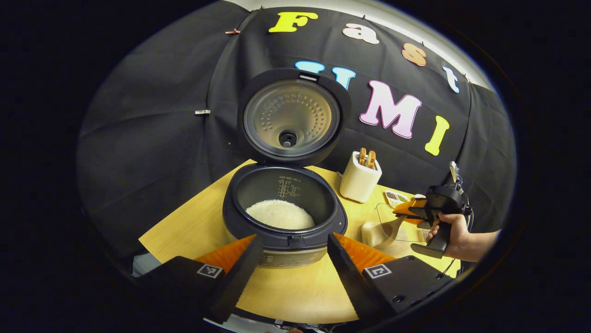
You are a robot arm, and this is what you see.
Compared with the surface at 379,254, the surface at 216,217 is farther from the lens by 10.4 inches.
The rice cooker located at 285,217 has a depth from the camera of 12.7 inches.
Of the surface at 218,155 and the surface at 292,149, the one with the larger depth is the surface at 218,155.
The camera sees the surface at 271,229 at a depth of 7.5 inches.
The surface at 267,268 has a depth from the camera of 9.6 inches.
Straight-line distance, the rice cooker located at 285,217 to the surface at 292,149: 7.2 inches.
